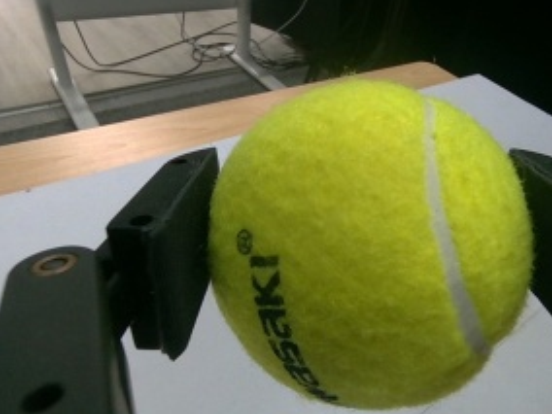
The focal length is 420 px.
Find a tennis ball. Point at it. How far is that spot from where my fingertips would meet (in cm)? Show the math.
Where the fingertips would meet: at (353, 195), depth ≈ 10.8 cm
Tennis ball: at (370, 238), depth ≈ 5.9 cm
Ahead = object depth − fingertip depth = 5.9 − 10.8 = -4.9 cm
Right of the fingertips ≈ 0.0 cm
Down from the fingertips ≈ 0.8 cm
Total distance = √(ahead² + right² + down²) = √((-4.9)² + 0.0² + 0.8²) = 5.0 cm
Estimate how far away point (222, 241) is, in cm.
7.2
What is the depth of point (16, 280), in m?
0.063
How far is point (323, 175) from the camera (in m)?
0.062
